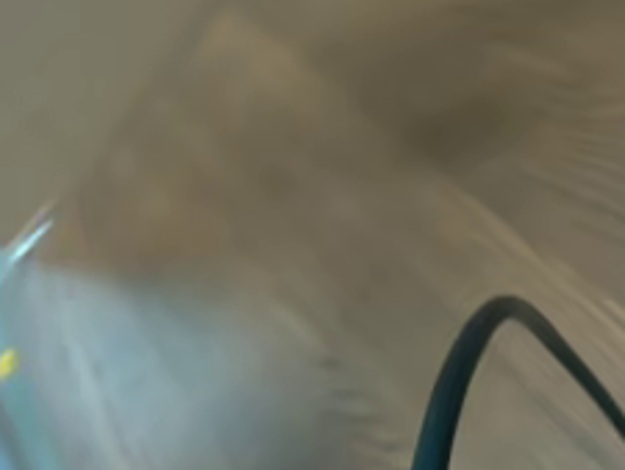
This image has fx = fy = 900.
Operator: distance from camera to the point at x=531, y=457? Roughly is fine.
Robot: Estimated at 22 inches.
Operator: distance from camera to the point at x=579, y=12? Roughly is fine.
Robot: Estimated at 27 inches.
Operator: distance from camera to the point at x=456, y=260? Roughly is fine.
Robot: Estimated at 26 inches.
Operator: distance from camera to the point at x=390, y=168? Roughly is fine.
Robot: Estimated at 29 inches.
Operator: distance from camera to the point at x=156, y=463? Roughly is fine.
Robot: Estimated at 31 inches.
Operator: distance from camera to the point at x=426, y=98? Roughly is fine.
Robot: Estimated at 30 inches.
